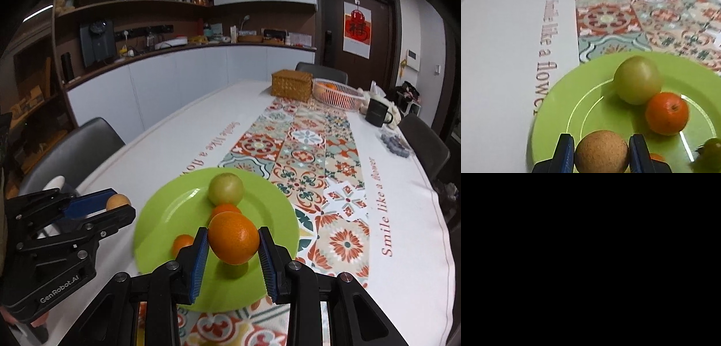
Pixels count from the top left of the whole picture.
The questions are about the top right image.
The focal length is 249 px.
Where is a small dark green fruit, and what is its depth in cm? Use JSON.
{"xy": [714, 153], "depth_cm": 19.2}
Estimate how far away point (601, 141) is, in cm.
10.8
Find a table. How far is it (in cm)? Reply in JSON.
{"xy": [463, 66], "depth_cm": 32.7}
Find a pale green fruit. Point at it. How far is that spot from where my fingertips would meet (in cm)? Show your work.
Where the fingertips would meet: pixel (600, 143), depth ≈ 13.1 cm
Pale green fruit: pixel (637, 80), depth ≈ 23.2 cm
Ahead = object depth - fingertip depth = 23.2 - 13.1 = 10.1 cm
Right of the fingertips ≈ 3.5 cm
Down from the fingertips ≈ -3.3 cm
Straight-line distance = √(ahead² + right² + down²) = √(10.1² + 3.5² + (-3.3)²) = 11.2 cm
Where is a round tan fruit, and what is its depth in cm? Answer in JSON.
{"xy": [601, 155], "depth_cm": 10.5}
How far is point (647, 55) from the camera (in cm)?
29.7
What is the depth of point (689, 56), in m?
0.33
